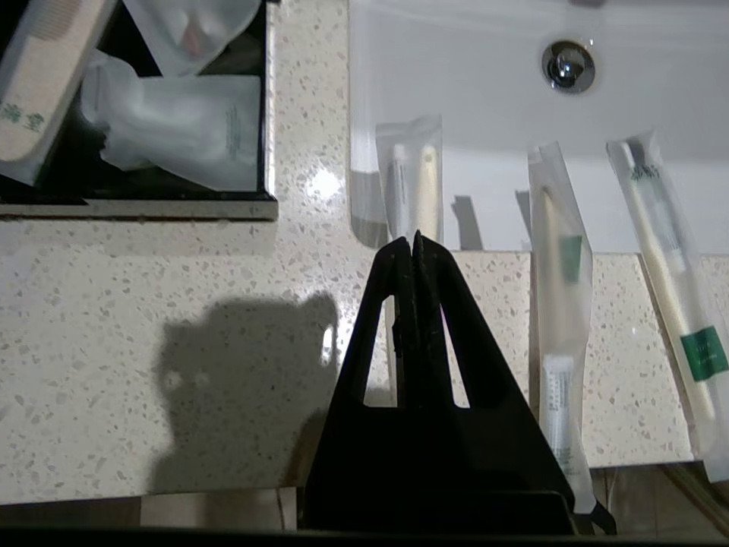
Which has more distance from the camera: the counter at (74, 343) or the sink at (720, 114)?
the sink

Could you estimate how far the surface at (435, 54) is from the camera?
18.4 inches

Can you tell me which is farther away, the surface at (544, 286) or the surface at (89, 486)?
the surface at (544, 286)

Camera distance of the surface at (76, 23)?
10.2 inches

